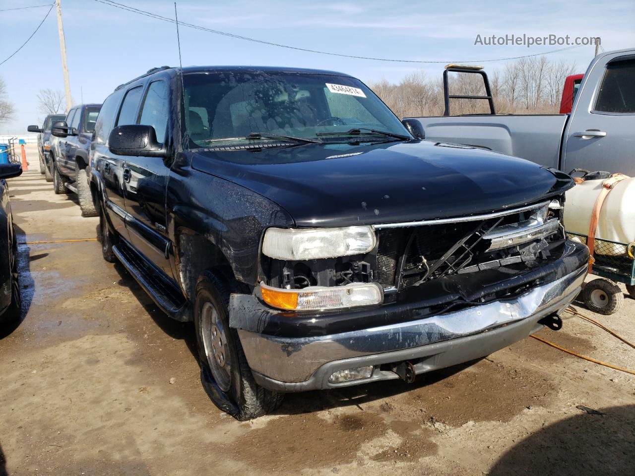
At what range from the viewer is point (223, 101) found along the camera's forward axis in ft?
11.1

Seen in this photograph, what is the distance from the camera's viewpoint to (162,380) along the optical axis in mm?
3396

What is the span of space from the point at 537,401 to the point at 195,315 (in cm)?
200

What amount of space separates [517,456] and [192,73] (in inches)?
117

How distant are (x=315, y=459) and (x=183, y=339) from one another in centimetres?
184

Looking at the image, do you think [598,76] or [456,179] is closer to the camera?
[456,179]

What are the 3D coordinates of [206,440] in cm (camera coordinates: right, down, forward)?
(-57, 104, 272)

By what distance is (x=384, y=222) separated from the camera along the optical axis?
2.23 meters

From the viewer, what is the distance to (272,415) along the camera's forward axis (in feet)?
9.64

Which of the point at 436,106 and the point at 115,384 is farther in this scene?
the point at 436,106

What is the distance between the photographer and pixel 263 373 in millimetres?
2357

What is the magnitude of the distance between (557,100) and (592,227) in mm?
22764

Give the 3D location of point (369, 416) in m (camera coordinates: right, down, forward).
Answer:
(0.28, 0.97, 2.88)

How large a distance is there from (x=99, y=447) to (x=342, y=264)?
1.60 metres

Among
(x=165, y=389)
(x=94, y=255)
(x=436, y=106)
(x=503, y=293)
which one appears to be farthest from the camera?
(x=436, y=106)

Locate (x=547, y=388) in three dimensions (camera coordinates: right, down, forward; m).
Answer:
(1.36, 0.89, 3.11)

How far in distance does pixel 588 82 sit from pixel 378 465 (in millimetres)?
4274

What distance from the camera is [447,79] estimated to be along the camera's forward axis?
6695 mm

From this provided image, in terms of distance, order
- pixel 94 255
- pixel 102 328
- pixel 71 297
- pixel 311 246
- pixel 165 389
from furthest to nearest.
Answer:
1. pixel 94 255
2. pixel 71 297
3. pixel 102 328
4. pixel 165 389
5. pixel 311 246

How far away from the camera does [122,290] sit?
5.30 meters

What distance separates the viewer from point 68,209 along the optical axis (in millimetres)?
10234

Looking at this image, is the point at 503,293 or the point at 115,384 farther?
the point at 115,384

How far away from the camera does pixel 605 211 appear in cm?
404
